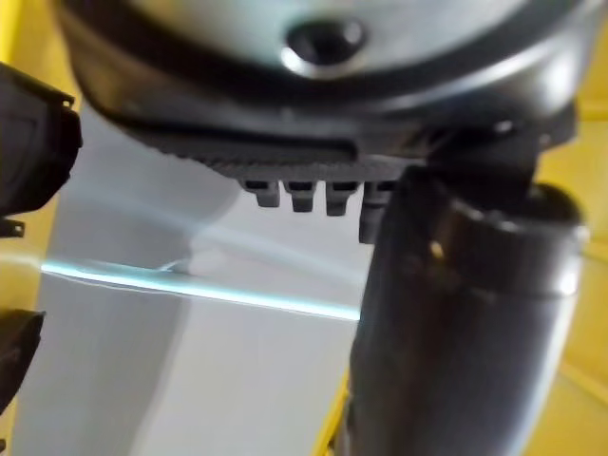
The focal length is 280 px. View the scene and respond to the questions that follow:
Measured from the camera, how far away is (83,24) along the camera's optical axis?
4.1cm

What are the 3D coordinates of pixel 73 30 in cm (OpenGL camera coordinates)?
(-3.7, 3.2, -4.1)

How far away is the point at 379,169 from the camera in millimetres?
71

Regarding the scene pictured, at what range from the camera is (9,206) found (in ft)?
0.39

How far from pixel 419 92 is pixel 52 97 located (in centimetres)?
14.2

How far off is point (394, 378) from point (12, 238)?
0.700 ft

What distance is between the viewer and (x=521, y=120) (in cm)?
4.8

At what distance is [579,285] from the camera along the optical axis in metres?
0.17

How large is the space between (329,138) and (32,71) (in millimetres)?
177

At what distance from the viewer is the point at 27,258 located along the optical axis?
180 mm

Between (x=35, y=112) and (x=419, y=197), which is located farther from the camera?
(x=35, y=112)

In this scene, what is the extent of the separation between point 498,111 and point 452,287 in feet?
0.10

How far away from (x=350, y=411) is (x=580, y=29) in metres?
0.09

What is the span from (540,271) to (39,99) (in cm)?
16.6

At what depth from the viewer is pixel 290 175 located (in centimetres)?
8.1

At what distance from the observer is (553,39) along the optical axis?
0.04m

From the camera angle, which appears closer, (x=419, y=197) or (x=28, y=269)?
(x=419, y=197)

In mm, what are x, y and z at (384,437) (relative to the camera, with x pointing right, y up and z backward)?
(15, -42, -61)

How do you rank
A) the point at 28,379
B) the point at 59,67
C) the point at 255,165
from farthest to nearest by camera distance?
the point at 28,379, the point at 59,67, the point at 255,165

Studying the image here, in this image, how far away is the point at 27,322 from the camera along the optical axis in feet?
0.58

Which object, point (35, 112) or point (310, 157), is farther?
point (35, 112)

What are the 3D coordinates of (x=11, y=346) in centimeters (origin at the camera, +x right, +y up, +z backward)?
(-18.7, -6.2, -17.0)

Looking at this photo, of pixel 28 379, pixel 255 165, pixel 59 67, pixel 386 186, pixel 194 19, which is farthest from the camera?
pixel 28 379
